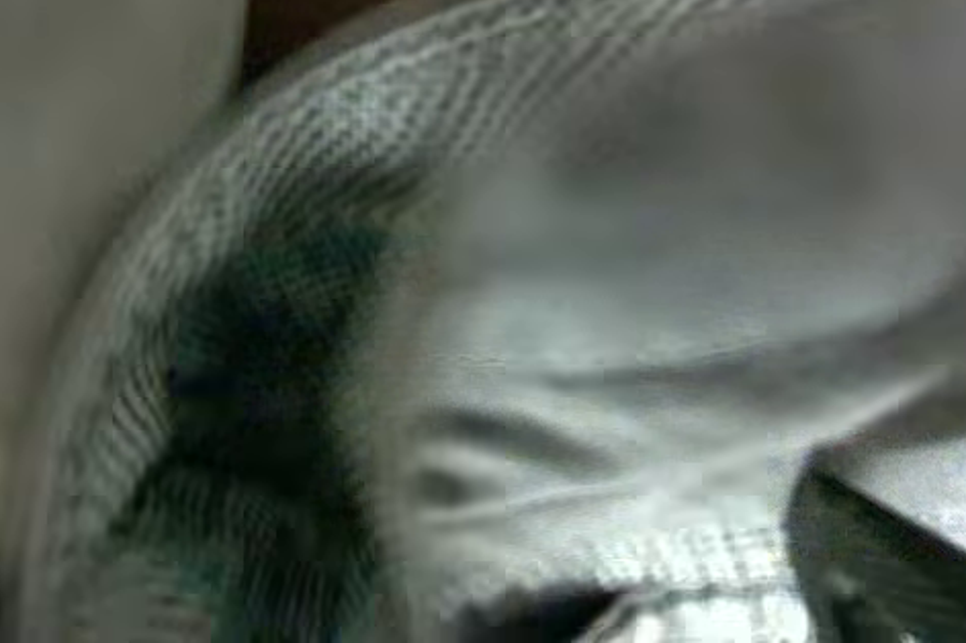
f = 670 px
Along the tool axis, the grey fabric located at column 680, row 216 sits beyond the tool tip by 2 centimetres.
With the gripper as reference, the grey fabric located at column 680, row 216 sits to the right.
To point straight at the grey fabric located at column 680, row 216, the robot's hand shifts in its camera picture up.
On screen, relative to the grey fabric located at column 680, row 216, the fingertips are lower.
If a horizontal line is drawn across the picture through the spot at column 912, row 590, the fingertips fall above it.
